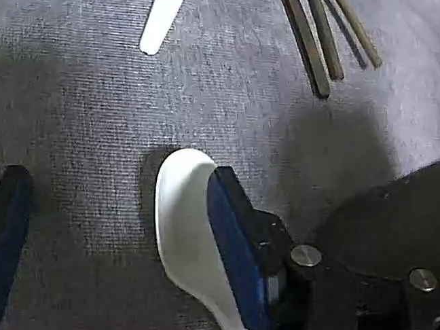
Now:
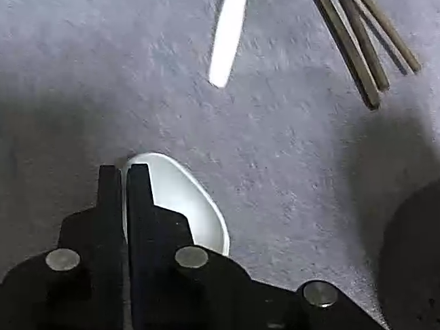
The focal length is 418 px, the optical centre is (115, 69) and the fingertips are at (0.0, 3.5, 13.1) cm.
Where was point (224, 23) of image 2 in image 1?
out of view
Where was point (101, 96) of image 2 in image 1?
[22, 52]
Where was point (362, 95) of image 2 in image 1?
[311, 83]
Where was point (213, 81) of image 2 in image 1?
[144, 48]
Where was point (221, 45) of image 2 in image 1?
[158, 11]
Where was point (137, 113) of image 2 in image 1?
[56, 74]
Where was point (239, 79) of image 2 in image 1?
[174, 49]
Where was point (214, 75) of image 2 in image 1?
[146, 42]
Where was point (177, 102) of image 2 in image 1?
[101, 66]
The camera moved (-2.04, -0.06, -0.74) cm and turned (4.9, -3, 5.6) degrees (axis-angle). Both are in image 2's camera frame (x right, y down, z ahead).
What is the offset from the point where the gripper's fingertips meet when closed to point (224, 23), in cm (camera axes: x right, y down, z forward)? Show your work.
Same point in image 1: out of view, so can't triangulate
Estimated depth ≈ 18.3 cm
Right of the camera ≈ 4.9 cm
Down from the camera ≈ -2.1 cm
Offset = (right, down, depth) − fingertips = (4.9, -2.1, 18.3) − (0.0, 3.5, 13.1) = (4.9, -5.6, 5.2) cm
Between the fingers? no
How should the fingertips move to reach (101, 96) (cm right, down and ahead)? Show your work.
Same point in image 1: (22, 52)
Lens distortion: small
Corrected for the turn = (22, 52) rotated by (-4.9, 3, -5.6) degrees = (45, 96)
Shift in x = 45 − 101 = -56 px
Pixels from centre = 45 − 115 = -70 px
Depth = (focal length × move right − pixels from centre × move ahead) ÷ shift = (418 × (-2.04) − (-70) × (-0.74)) ÷ (-56) = (-852.72 − 51.8) ÷ (-56) = -904.52 ÷ (-56) = 16.2 cm
Right of the camera = (x − centre x) × depth ÷ focal length = (101 − 115) × 16.2 ÷ 418 = -0.5 cm
Down from the camera = (y − centre y) × depth ÷ focal length = (96 − 69) × 16.2 ÷ 418 = 1.0 cm
Offset = (right, down, depth) − fingertips = (-0.5, 1.0, 16.2) − (0.0, 3.5, 13.1) = (-0.5, -2.5, 3.1) cm
Between the fingers? no
